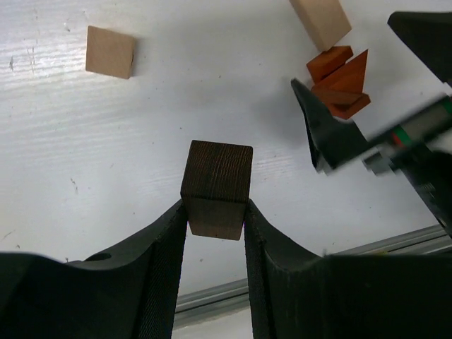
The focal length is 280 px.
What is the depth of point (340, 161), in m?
0.137
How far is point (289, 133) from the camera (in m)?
0.285
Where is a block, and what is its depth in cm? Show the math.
Position in the image: (217, 176)
Edge pixels: (182, 186), (248, 194)
Size in the image = sqrt((248 - 182)**2 + (194 - 186)**2) = 66 px
Real size ~ 2.9 cm
Distance = focal length * real size / size in the image = 280 * 2.9 / 66 = 12.3 cm
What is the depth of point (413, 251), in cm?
39.5
